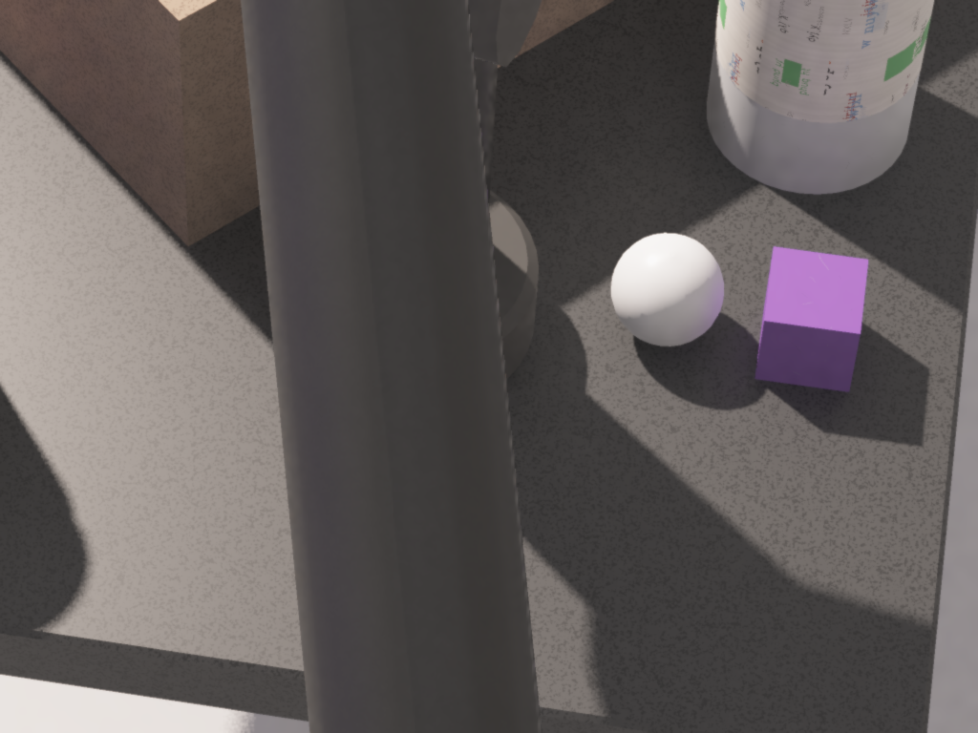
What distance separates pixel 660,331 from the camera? 1.30 metres
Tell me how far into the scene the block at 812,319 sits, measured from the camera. 1.29 metres
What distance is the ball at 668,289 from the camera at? 1.30 metres
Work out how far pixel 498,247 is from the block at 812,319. 0.11 metres
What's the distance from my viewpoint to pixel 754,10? 1.31 metres
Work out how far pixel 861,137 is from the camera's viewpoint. 1.35 metres
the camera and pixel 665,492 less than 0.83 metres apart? no
